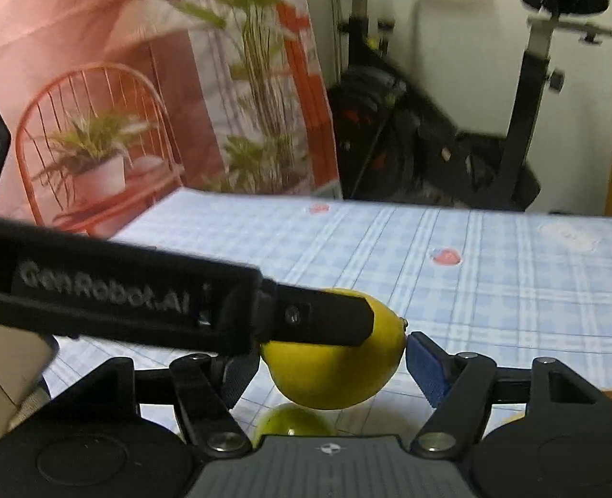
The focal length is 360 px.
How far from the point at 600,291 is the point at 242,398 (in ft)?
0.940

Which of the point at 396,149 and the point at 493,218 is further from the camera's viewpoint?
the point at 396,149

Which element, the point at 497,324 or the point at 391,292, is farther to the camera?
the point at 391,292

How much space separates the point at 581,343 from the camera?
186 millimetres

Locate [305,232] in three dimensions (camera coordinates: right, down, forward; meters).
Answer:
(-0.001, -0.018, 0.386)

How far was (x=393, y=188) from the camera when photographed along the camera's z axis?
1176 millimetres

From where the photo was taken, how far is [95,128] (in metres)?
0.716

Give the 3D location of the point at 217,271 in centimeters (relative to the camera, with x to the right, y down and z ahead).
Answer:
(-2.0, 0.5, 7.7)

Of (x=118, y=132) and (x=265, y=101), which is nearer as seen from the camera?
(x=118, y=132)

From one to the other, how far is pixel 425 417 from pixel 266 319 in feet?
0.494

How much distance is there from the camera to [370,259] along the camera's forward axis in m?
0.322

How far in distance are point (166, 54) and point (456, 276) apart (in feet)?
2.754

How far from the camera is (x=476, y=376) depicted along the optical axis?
0.078 meters

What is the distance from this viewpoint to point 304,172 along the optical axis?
3.637 feet

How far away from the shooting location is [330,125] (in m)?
1.101

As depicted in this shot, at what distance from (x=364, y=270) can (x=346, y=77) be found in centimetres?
95.8

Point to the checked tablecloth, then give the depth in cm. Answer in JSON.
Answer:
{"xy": [525, 279], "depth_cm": 25.2}

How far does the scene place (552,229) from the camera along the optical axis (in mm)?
296
